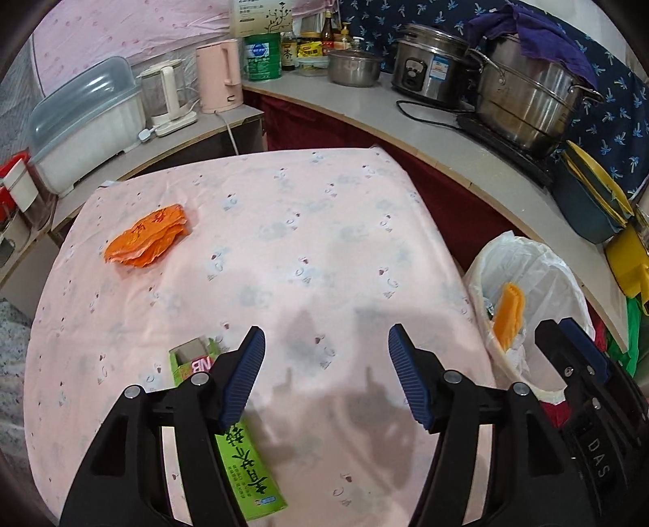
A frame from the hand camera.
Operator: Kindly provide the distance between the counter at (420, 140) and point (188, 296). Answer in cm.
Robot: 47.3 centimetres
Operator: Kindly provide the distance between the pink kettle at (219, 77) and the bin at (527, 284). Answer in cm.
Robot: 91.4 centimetres
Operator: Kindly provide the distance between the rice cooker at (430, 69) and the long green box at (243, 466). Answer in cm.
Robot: 87.2 centimetres
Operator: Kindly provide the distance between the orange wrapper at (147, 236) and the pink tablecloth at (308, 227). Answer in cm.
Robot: 20.5 centimetres
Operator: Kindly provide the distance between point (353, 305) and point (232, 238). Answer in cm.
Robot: 16.8 centimetres
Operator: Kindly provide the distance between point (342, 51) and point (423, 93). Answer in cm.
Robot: 28.8 centimetres
